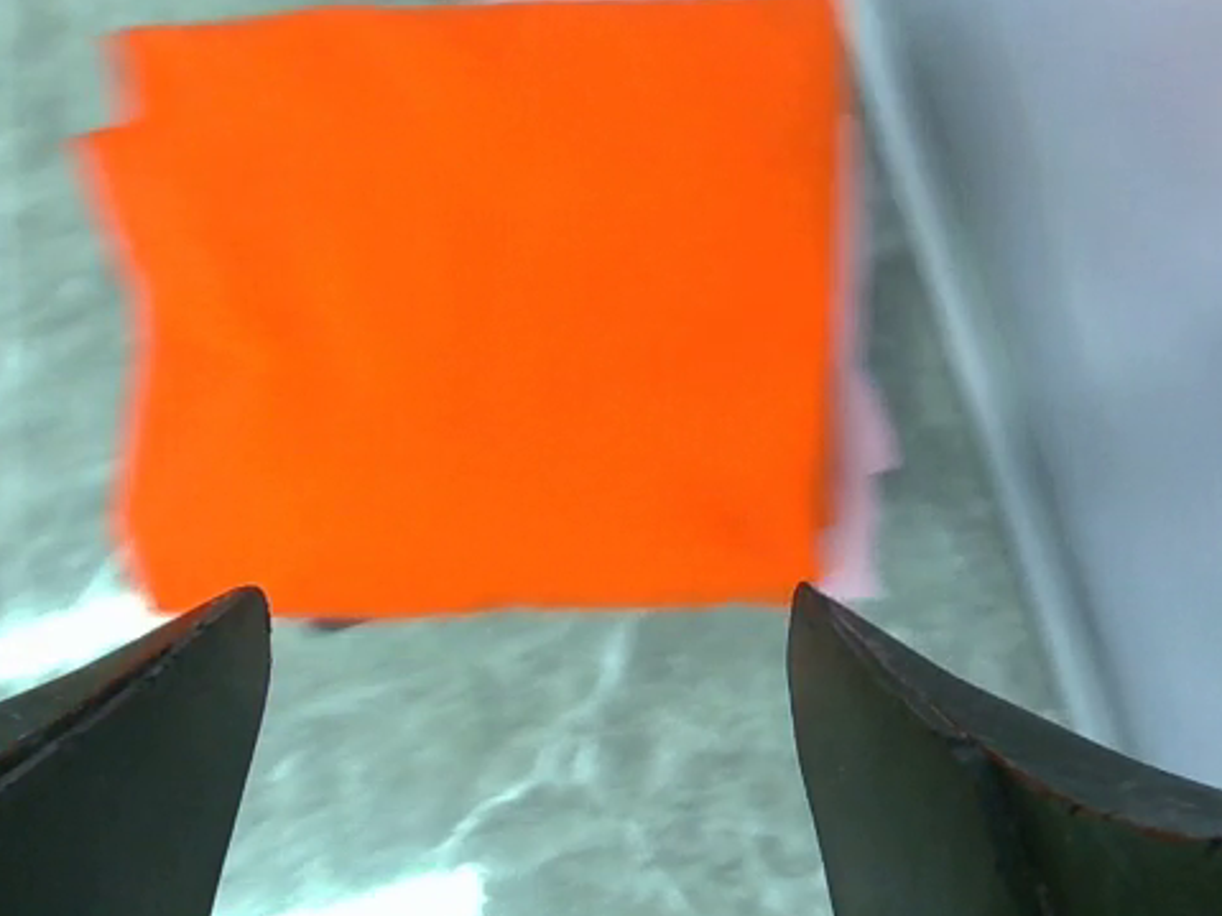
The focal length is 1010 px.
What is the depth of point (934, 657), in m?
0.384
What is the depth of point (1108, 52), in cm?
26.1
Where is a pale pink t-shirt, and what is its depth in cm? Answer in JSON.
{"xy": [863, 432], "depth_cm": 31.1}
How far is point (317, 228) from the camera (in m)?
0.309
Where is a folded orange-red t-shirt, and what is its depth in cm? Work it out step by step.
Location: (488, 292)
Endpoints: (135, 348), (856, 278)
Span in the image = sqrt((856 - 135)^2 + (348 - 278)^2) = 724 px
Real span ≈ 22.6 cm
Depth = focal length * real span / span in the image = 1010 * 22.6 / 724 = 31.5 cm
